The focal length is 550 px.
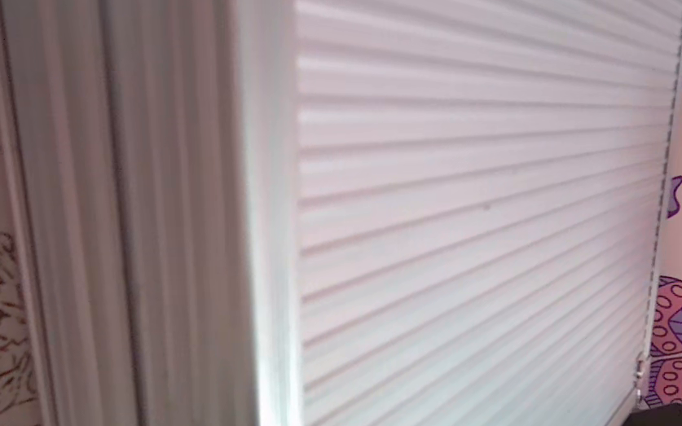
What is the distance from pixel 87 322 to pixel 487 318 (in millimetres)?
65

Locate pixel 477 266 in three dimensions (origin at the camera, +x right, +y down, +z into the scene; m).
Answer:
(0.021, 0.009, 0.090)

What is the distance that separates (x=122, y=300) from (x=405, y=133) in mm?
40

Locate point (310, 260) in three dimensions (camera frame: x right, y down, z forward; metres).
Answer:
(-0.004, 0.005, 0.061)

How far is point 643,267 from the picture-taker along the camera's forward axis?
0.657 feet

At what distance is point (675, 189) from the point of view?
1.870 ft

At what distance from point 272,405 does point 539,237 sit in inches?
2.82

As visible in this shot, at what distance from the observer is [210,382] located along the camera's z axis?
0.189 ft

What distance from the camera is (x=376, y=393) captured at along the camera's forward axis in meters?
0.073

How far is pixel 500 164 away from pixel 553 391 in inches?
2.51

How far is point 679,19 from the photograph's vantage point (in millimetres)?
180

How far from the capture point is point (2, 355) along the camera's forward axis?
8.9cm

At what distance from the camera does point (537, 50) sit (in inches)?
3.95

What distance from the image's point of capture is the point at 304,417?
2.45 inches

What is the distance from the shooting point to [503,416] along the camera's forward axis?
10.7 cm

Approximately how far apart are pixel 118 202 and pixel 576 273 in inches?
4.19

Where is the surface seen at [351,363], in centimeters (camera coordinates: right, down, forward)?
(0.1, 1.8, 6.8)
